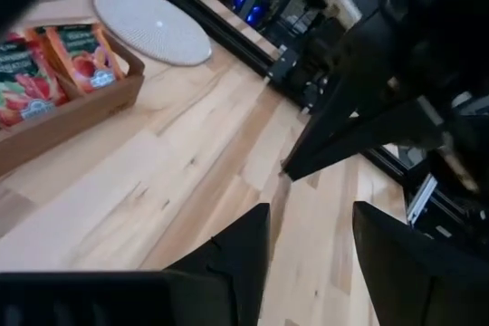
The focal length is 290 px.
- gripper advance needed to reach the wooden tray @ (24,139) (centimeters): 14.4
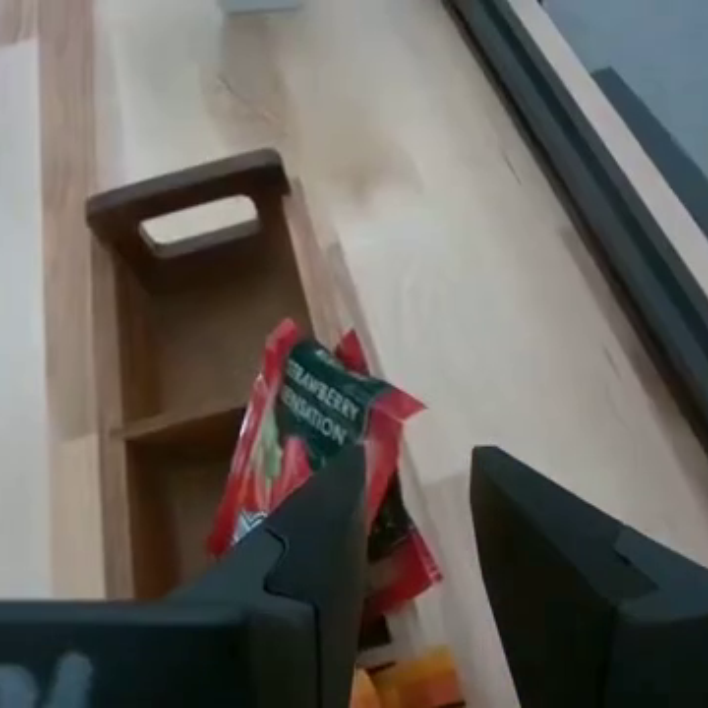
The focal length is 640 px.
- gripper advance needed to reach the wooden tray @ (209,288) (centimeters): 15.6
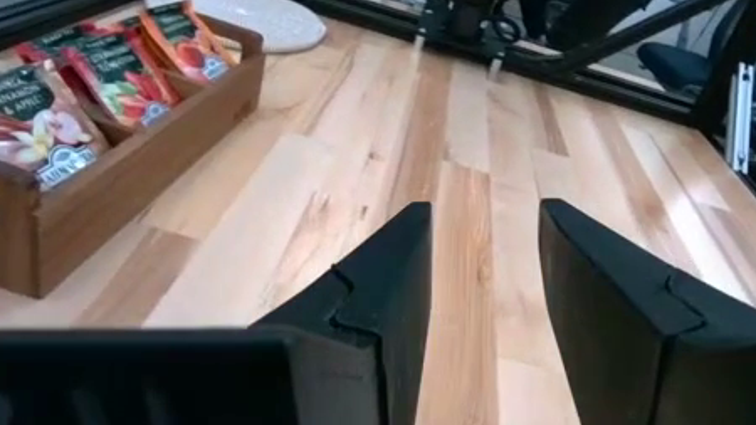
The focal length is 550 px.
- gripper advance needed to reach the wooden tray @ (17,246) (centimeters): 10.8
